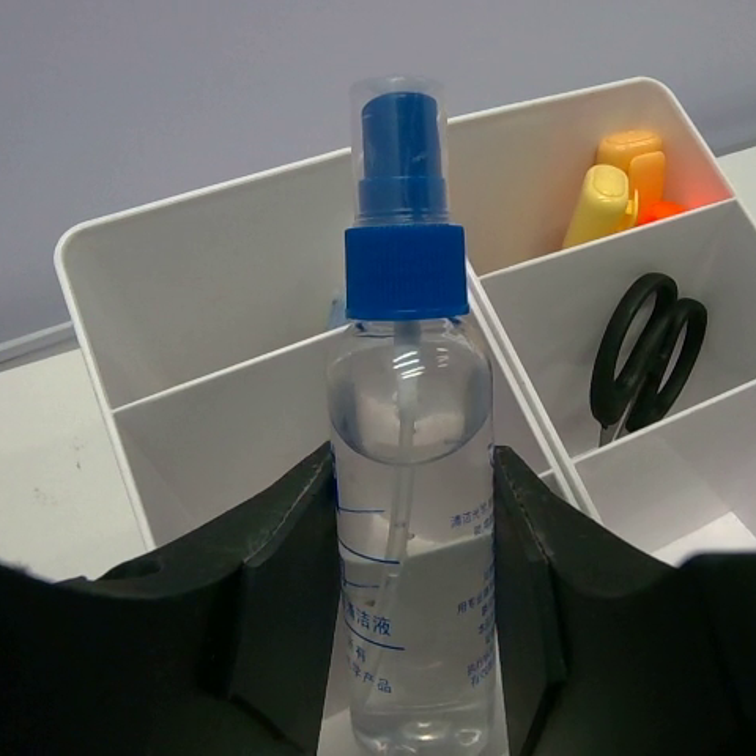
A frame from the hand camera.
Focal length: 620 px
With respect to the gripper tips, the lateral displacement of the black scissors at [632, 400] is 7.1 cm right.
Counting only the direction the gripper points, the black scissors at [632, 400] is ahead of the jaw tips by 5.0 cm.
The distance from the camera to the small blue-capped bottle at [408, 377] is 10.8 cm.
